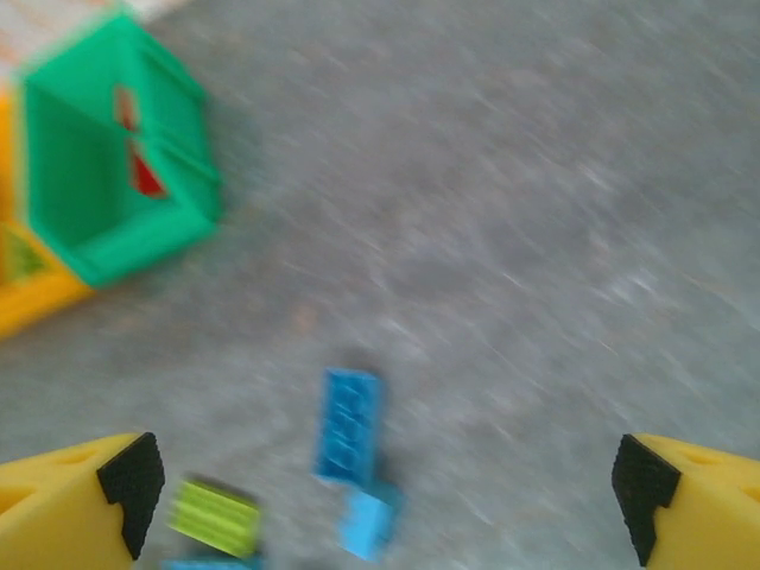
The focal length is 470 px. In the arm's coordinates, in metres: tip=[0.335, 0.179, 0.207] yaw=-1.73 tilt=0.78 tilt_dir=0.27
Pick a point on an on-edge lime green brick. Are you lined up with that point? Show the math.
On-edge lime green brick: pixel (217, 517)
Where the gripper would land if lowered vertically: (512, 418)
Gap right in the image ≈ -0.191 m
Gap up in the image ≈ -0.066 m
Image right, in the arm's axes = (cos(yaw), sin(yaw)) = (cos(-1.73), sin(-1.73)) = (-0.159, -0.987)
Image up, in the arm's axes = (-sin(yaw), cos(yaw)) = (0.987, -0.159)
Move = gap right × image right + gap up × image up = -0.191 × (-0.159, -0.987) + (-0.066) × (0.987, -0.159) = (-0.035, 0.199) m
Goal = tip + move = (0.335, 0.179) + (-0.035, 0.199) = (0.300, 0.378) m
Distance to move = √((-0.035)² + 0.199²) = 0.202 m
Lined up (within 0.02 m)? 0.202 ≥ 0.02, so no
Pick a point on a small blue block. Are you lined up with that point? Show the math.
Small blue block: pixel (347, 444)
Where the gripper would land if lowered vertically: (512, 418)
Gap right in the image ≈ -0.094 m
Gap up in the image ≈ -0.016 m
Image right, in the arm's axes = (cos(yaw), sin(yaw)) = (cos(-1.73), sin(-1.73)) = (-0.159, -0.987)
Image up, in the arm's axes = (-sin(yaw), cos(yaw)) = (0.987, -0.159)
Move = gap right × image right + gap up × image up = -0.094 × (-0.159, -0.987) + (-0.016) × (0.987, -0.159) = (-0.001, 0.095) m
Goal = tip + move = (0.335, 0.179) + (-0.001, 0.095) = (0.334, 0.274) m
Distance to move = √((-0.001)² + 0.095²) = 0.095 m
Lined up (within 0.02 m)? 0.095 ≥ 0.02, so no
